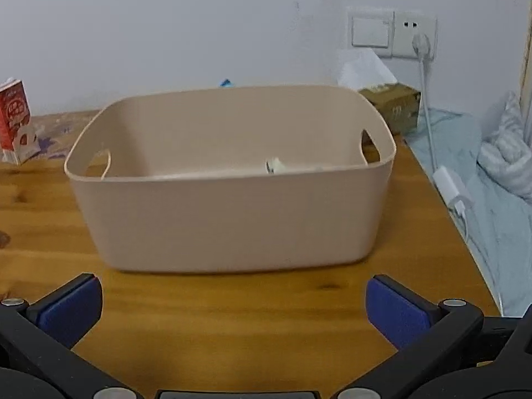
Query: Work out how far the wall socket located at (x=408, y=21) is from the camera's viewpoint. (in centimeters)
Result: 66.9cm
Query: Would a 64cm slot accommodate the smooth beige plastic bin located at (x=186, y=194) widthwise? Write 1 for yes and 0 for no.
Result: 1
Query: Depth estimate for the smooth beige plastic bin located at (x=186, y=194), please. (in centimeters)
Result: 32.3cm
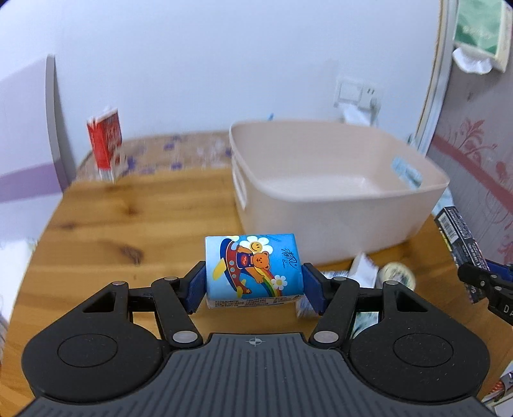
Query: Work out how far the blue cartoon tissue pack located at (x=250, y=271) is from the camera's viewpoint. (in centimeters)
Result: 13.7cm
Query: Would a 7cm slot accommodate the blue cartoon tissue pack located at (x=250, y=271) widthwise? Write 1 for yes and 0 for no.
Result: 1
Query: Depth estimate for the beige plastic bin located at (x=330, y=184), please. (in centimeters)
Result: 42.6cm
